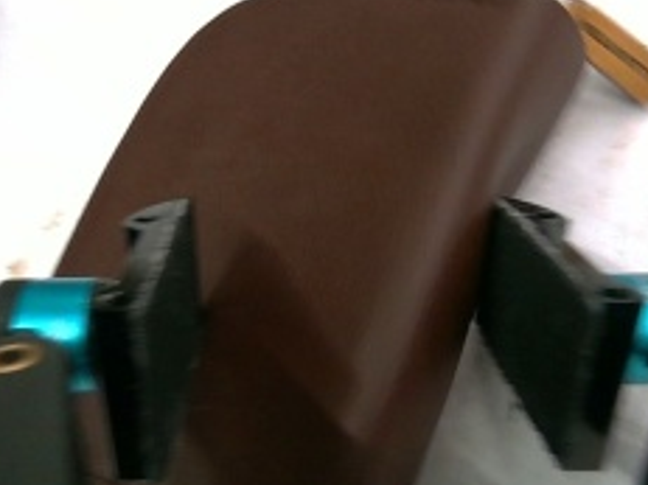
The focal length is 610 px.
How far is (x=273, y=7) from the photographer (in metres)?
0.142

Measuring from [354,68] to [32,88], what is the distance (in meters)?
0.153

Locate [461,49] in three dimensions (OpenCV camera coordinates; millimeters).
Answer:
(23, -33, 108)

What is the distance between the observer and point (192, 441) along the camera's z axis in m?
0.098

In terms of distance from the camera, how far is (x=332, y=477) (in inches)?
3.41

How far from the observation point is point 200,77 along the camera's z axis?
0.140 metres

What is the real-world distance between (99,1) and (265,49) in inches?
5.18

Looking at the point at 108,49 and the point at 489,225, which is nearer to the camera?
the point at 489,225

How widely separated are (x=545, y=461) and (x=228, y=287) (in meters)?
0.059

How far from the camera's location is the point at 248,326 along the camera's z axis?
102 millimetres

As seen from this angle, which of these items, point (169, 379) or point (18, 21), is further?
point (18, 21)

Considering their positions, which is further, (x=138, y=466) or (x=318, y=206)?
(x=318, y=206)

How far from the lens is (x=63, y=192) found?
0.179 meters

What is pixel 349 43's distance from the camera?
0.122m

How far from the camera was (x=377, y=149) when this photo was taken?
10.6cm

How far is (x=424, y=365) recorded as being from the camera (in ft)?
0.301

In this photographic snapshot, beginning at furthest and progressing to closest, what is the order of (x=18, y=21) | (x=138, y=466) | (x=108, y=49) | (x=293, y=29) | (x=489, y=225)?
1. (x=18, y=21)
2. (x=108, y=49)
3. (x=293, y=29)
4. (x=489, y=225)
5. (x=138, y=466)

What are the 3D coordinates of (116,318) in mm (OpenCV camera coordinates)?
(-25, 9, 71)

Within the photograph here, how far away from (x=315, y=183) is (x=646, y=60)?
6.8 centimetres

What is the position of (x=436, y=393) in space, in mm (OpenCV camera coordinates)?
(18, 24, 96)

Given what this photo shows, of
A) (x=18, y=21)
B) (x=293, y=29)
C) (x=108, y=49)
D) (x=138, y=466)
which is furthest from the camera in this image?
(x=18, y=21)
